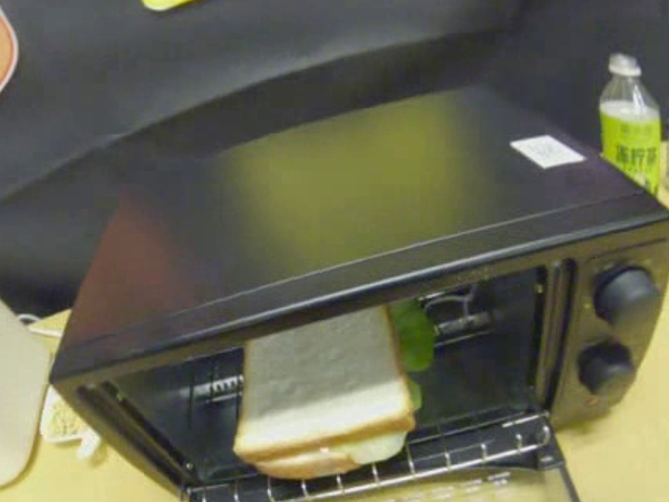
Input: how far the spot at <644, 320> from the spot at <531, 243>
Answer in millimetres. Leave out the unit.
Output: 93
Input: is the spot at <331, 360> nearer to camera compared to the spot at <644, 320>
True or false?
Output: False
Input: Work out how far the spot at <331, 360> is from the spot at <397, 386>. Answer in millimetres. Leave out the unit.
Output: 47
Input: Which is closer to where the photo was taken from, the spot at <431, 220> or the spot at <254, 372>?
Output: spot at <431, 220>
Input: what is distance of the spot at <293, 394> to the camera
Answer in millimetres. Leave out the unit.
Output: 280
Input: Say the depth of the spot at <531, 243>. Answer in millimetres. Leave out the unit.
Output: 201
